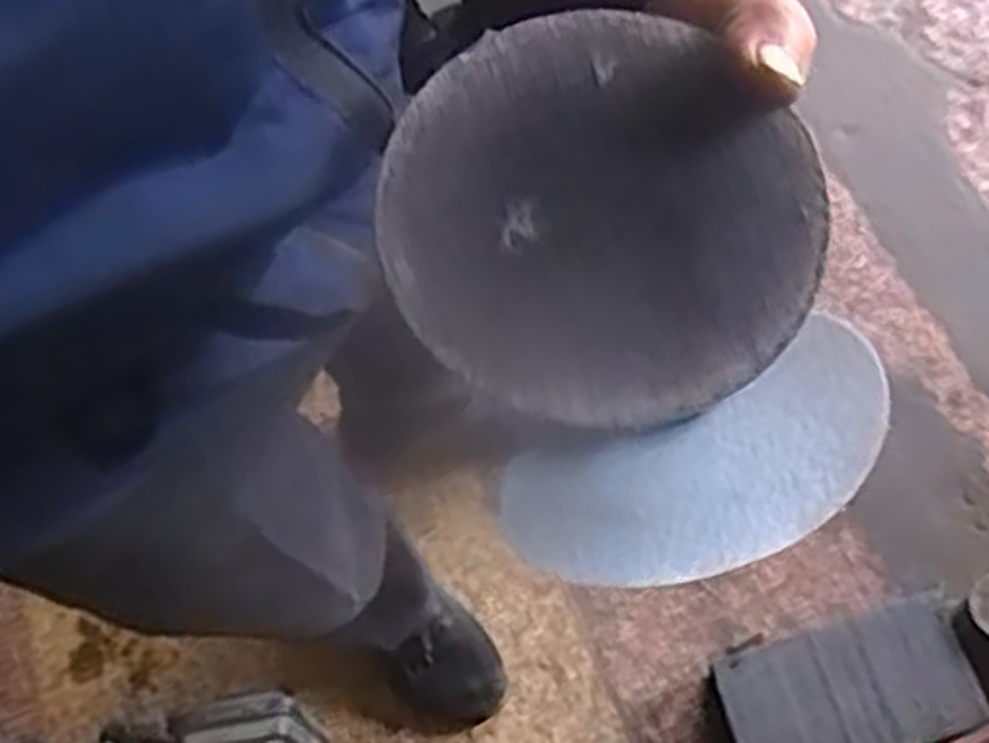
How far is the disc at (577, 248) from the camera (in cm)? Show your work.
Edge pixels: (376, 220), (831, 220)
True size ≈ 12.2 cm
Apparent size = 831 − 376 = 455 px
Focal length ≈ 1150 px
Distance = focal length × true size ÷ apparent size = 1150 × 12.2 ÷ 455 = 30.8 cm
